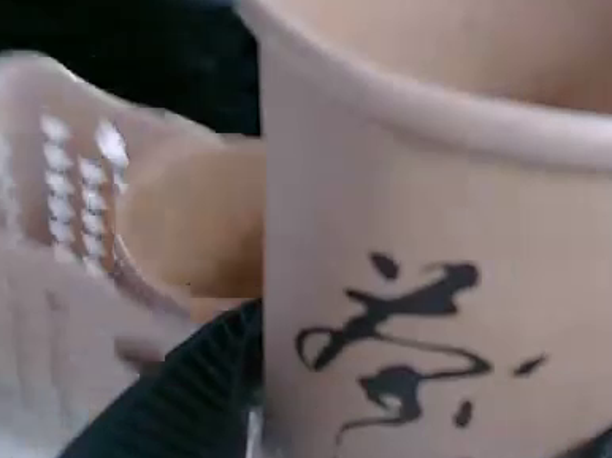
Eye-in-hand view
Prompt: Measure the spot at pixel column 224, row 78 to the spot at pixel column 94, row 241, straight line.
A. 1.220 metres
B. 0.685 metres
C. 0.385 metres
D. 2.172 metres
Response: C. 0.385 metres

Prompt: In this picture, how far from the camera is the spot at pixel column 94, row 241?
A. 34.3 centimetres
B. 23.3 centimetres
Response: A. 34.3 centimetres

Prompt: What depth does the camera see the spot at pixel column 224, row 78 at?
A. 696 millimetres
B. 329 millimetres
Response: A. 696 millimetres

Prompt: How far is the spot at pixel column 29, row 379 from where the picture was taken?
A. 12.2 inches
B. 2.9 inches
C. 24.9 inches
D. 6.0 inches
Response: A. 12.2 inches

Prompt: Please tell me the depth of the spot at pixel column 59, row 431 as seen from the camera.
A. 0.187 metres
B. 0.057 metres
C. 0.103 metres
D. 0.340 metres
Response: D. 0.340 metres

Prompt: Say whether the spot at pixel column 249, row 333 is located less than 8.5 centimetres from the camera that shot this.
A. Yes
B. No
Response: B. No

